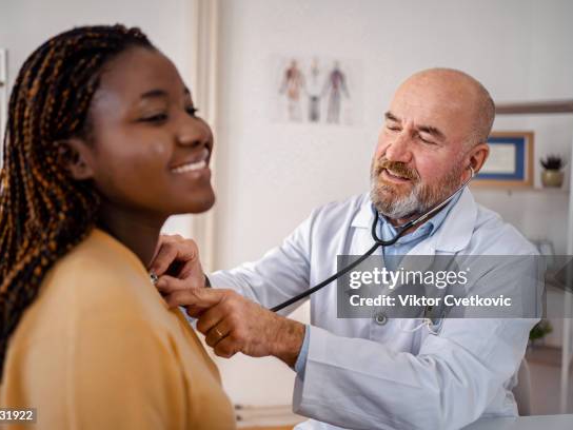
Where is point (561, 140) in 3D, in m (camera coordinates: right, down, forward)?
(1.25, -0.34, 2.56)

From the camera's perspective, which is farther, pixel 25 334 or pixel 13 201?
pixel 13 201

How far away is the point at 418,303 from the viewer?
1237mm

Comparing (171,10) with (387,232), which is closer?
(387,232)

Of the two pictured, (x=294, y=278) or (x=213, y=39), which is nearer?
(x=294, y=278)

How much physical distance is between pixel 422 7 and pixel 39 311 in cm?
252

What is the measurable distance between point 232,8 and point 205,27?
17 centimetres

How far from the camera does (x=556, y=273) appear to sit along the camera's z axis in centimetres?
229

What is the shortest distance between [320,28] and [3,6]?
56.4 inches

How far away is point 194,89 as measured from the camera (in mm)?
2393

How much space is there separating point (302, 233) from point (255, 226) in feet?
3.38

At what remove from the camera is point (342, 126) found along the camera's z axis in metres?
2.61

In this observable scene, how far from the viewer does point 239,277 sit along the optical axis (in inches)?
55.6

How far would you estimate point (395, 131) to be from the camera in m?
1.38

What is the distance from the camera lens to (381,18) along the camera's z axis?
8.60ft

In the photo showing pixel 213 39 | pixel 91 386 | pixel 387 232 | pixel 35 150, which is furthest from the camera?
pixel 213 39

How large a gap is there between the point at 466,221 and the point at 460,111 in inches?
10.2

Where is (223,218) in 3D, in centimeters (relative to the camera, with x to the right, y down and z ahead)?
(-28, 2, 253)

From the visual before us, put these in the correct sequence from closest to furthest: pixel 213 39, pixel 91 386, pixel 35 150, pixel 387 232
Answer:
pixel 91 386 → pixel 35 150 → pixel 387 232 → pixel 213 39

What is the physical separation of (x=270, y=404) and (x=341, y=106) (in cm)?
141

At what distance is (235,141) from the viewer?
2.50 metres

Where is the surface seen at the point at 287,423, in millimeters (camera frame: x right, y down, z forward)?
(2, 950, 2559)

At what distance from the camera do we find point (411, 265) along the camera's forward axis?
1278 mm
